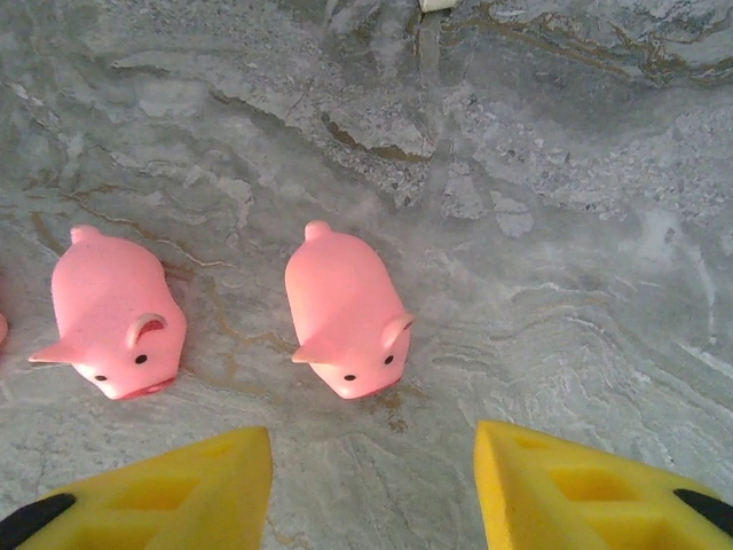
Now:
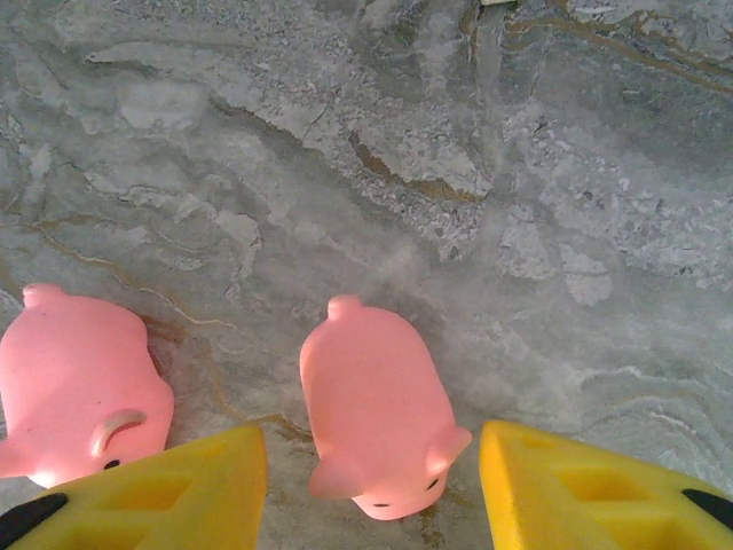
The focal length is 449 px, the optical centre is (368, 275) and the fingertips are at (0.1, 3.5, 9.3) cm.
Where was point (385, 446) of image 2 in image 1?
[350, 327]
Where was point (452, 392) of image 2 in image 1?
[409, 307]
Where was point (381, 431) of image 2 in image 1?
[347, 317]
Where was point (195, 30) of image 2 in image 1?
[197, 40]
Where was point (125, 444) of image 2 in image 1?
[152, 343]
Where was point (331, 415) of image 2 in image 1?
[309, 309]
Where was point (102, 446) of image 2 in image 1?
[134, 340]
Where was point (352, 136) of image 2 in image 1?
[323, 116]
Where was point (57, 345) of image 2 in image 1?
[99, 268]
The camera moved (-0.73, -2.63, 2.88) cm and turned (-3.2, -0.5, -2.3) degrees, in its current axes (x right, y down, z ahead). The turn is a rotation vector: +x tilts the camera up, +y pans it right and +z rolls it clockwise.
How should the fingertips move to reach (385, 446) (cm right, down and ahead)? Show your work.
Match in image 1: (350, 327)
Lens distortion: small
Corrected for the turn = (350, 327) rotated by (3.2, 0.5, 2.3) degrees = (352, 301)
Shift in y = 301 - 446 = -145 px
Pixels from centre = 301 - 275 = 26 px
Depth = (focal length · move down - pixels from centre · move ahead) / shift = (449 · (-2.63) - 26 · 2.88) / (-145) = (-1180.87 - 74.88) / (-145) = -1255.75 / (-145) = 8.7 cm
Right of the camera = (x - centre x) · depth / focal length = (385 - 368) · 8.7 / 449 = 0.3 cm
Down from the camera = (y - centre y) · depth / focal length = (446 - 275) · 8.7 / 449 = 3.3 cm
From the fingertips = (right, down, depth) - fingertips = (0.3, 3.3, 8.7) - (0.1, 3.5, 9.3) = (0.2, -0.2, -0.6) cm
Would the fingertips close on that exact spot? yes
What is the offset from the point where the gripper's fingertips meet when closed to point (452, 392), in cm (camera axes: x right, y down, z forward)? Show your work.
Match in image 1: (409, 307)
Lens distortion: small
Corrected for the turn = (409, 307) rotated by (3.2, 0.5, 2.3) degrees = (412, 284)
Shift in y = 284 - 392 = -108 px
Pixels from centre = 284 - 275 = 9 px
Depth = (focal length · move down - pixels from centre · move ahead) / shift = (449 · (-2.63) - 9 · 2.88) / (-108) = (-1180.87 - 25.92) / (-108) = -1206.79 / (-108) = 11.2 cm
Right of the camera = (x - centre x) · depth / focal length = (452 - 368) · 11.2 / 449 = 2.1 cm
Down from the camera = (y - centre y) · depth / focal length = (392 - 275) · 11.2 / 449 = 2.9 cm
From the fingertips = (right, down, depth) - fingertips = (2.1, 2.9, 11.2) - (0.1, 3.5, 9.3) = (2.0, -0.6, 1.9) cm
Would the fingertips close on that exact spot? no
